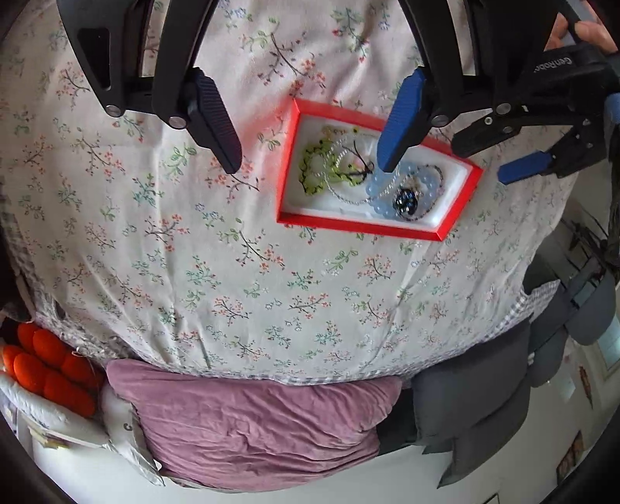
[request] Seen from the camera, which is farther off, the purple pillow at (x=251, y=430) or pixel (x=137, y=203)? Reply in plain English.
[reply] That's the purple pillow at (x=251, y=430).
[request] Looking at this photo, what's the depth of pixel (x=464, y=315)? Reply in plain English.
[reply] Depth: 43.5 cm.
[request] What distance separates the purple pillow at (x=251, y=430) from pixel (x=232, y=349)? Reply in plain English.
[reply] Roughly 30.6 cm in a straight line.
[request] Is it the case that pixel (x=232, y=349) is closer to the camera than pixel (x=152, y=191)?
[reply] no
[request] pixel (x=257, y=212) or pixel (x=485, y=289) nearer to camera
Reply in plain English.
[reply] Pixel (x=257, y=212) is closest.
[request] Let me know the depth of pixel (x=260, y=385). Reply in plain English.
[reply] 47.4 cm.
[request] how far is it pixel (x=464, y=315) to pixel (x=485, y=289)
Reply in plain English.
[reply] Approximately 8.8 cm.
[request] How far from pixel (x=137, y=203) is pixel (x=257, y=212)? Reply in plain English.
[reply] About 13.8 cm, straight-line.
